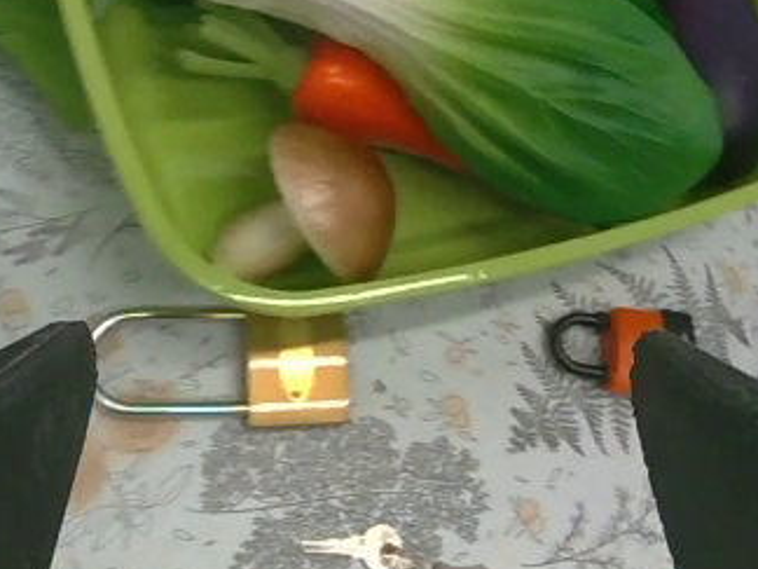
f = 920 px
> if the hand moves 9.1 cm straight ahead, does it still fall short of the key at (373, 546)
no
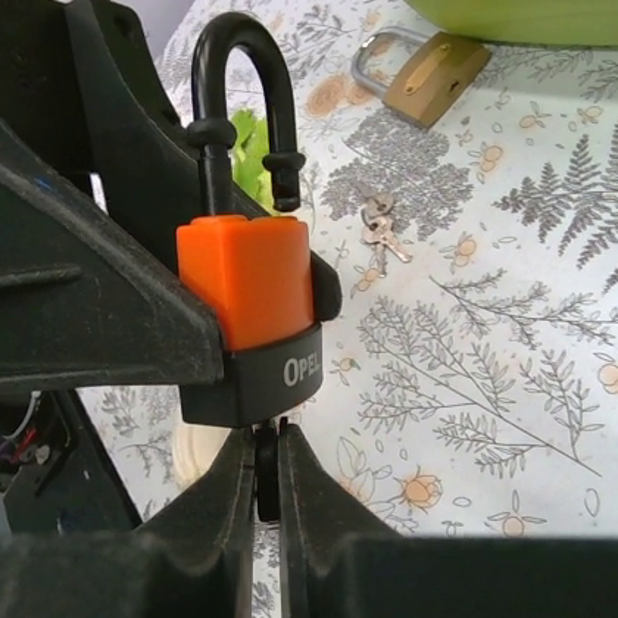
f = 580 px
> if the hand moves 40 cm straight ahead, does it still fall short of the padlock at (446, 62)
no
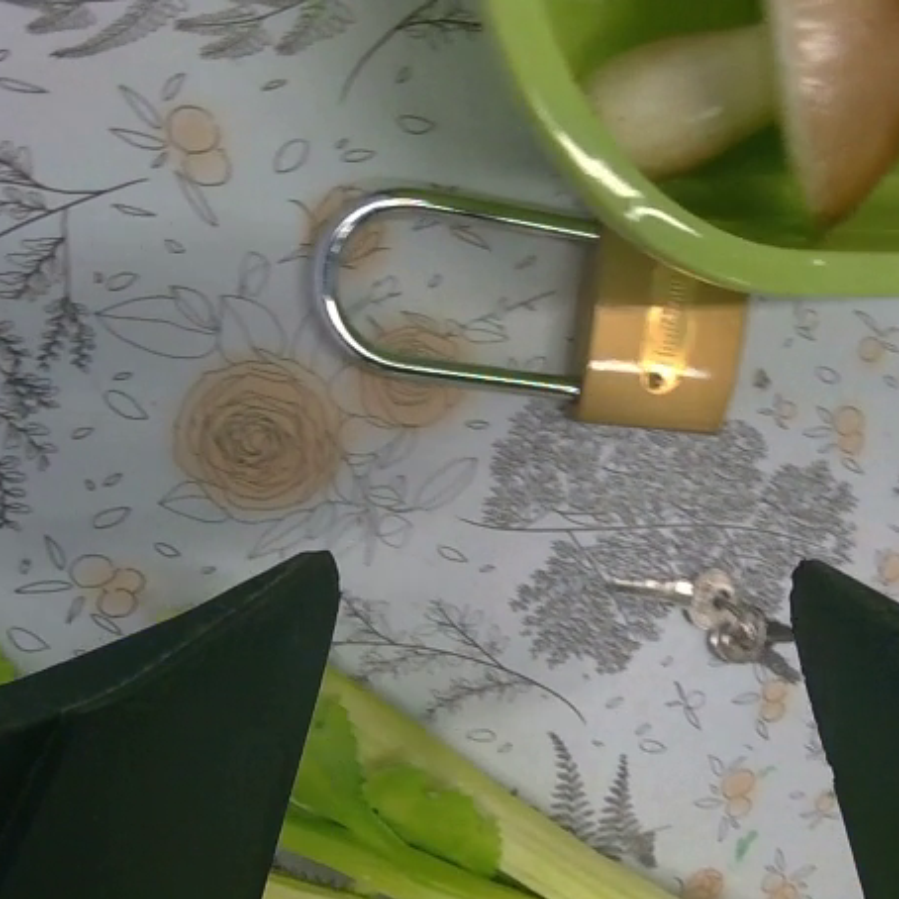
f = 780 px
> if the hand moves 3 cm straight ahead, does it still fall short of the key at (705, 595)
yes
